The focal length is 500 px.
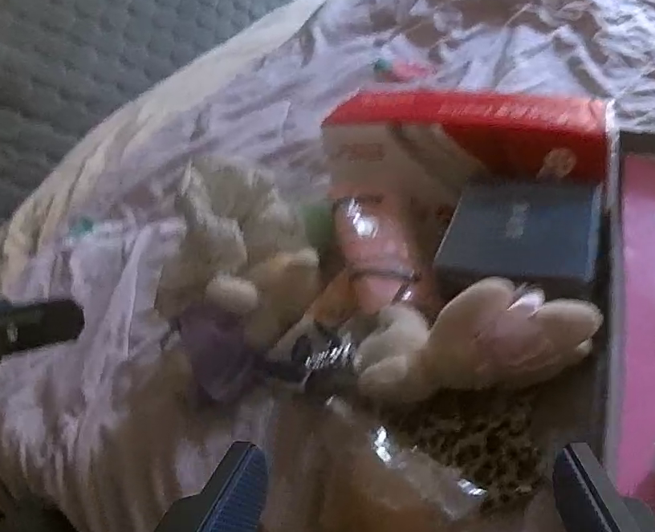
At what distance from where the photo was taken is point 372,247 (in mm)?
259

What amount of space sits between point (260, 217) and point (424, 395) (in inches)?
5.25

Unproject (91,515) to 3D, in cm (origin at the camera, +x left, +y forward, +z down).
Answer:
(14.1, 23.5, 13.5)

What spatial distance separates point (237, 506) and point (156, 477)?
0.555ft

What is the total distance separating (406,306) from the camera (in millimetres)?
215

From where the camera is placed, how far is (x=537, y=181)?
0.246m

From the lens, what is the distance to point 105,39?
669 mm

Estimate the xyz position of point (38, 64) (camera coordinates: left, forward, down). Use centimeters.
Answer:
(41.6, 57.2, -28.8)

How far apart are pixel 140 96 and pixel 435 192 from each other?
601 mm

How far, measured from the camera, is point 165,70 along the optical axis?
2.563 ft

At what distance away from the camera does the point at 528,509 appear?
0.577 feet

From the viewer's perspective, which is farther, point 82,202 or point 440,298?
point 82,202

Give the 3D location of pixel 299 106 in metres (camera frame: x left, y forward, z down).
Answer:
(0.034, 0.526, -0.175)

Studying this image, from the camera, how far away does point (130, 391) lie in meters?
0.283

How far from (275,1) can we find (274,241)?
98.4 cm

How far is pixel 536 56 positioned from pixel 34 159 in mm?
641

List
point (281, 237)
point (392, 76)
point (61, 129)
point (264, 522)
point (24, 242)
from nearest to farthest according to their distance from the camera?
point (264, 522) < point (281, 237) < point (24, 242) < point (392, 76) < point (61, 129)

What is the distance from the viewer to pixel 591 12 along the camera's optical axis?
0.543m

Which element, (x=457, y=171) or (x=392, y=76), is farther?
(x=392, y=76)

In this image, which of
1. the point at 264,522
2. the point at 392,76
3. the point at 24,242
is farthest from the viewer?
the point at 392,76

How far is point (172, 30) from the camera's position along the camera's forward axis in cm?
78.9

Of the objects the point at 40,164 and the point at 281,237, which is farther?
the point at 40,164

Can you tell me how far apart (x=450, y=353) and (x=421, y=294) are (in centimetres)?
6.0
